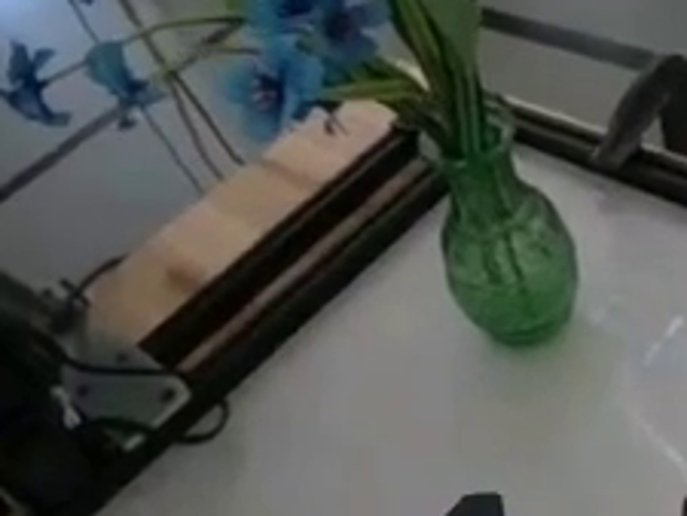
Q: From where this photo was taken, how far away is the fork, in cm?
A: I can't find the fork in this picture.
